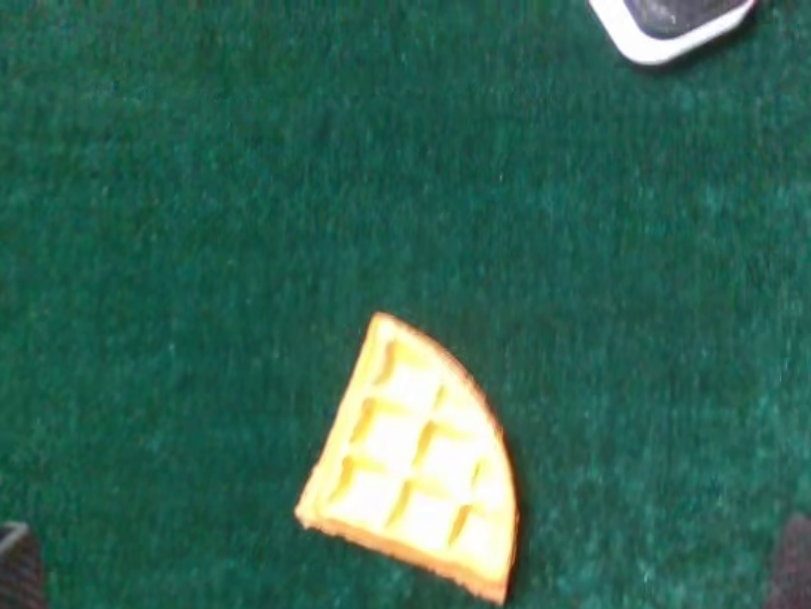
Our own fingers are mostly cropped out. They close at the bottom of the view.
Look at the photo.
Query: Is the waffle wedge rightward of where the gripper currently is? Reply YES or NO.
Result: YES
Query: How far ahead, along the approach direction, is the waffle wedge from the gripper fingers?
Result: 19.1 cm
